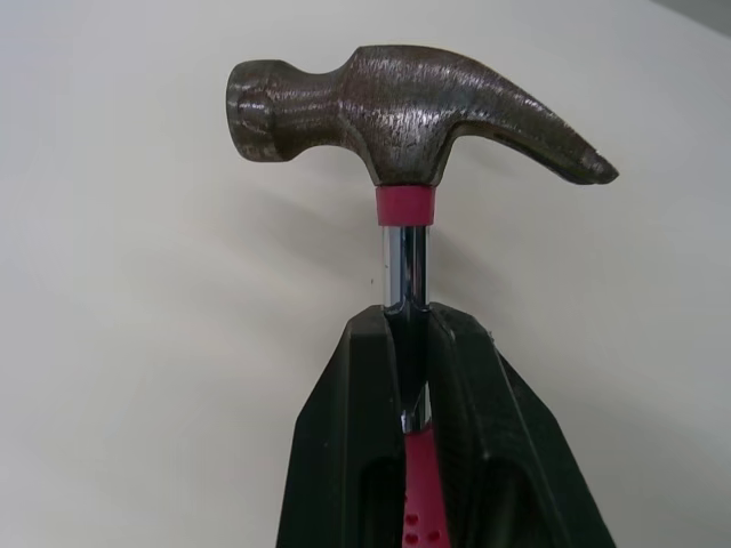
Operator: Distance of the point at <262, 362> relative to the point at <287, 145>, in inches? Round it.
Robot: The distance is about 3 in.
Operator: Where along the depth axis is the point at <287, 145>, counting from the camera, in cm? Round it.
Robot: I'd estimate 9 cm.
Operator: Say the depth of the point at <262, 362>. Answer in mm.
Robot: That's 130 mm.
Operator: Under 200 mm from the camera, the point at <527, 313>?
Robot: yes
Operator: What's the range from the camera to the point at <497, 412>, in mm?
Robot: Its depth is about 64 mm.
